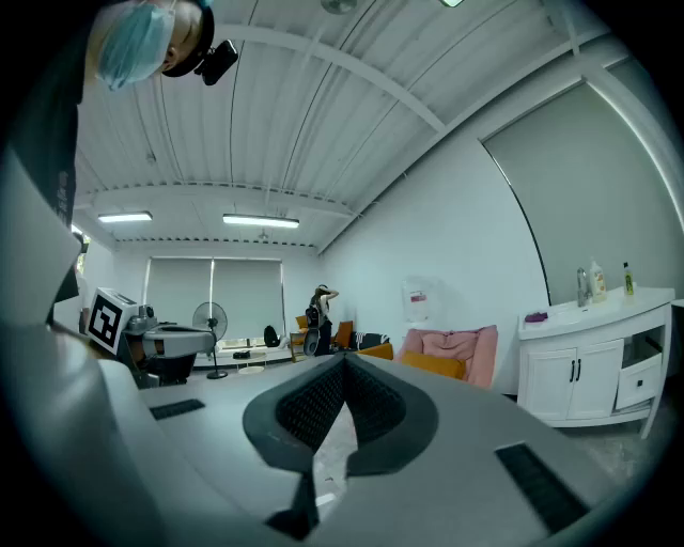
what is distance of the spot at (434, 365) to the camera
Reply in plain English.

It's roughly 0.79 metres from the lens.

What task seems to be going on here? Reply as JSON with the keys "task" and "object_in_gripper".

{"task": "unclear; a masked person is close to the gripper, which is not visibly handling anything", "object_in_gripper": null}

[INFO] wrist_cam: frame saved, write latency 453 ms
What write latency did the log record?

The log recorded a write latency of 453 ms.

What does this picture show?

It shows a fisheye view past a grey and black gripper into a bright room with a sink cabinet, a pink armchair, a fan and two people.

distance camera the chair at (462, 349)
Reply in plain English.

Close to 0.76 metres.

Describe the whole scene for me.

This is a wide fisheye view of a white-walled room with a ribbed ceiling, strip lights and covered windows. A white sink cabinet with bottles on top stands on the right, with a pink armchair beside it and a fan towards the back. A person in a face mask leans in at the top left, and another person stands near the far wall.

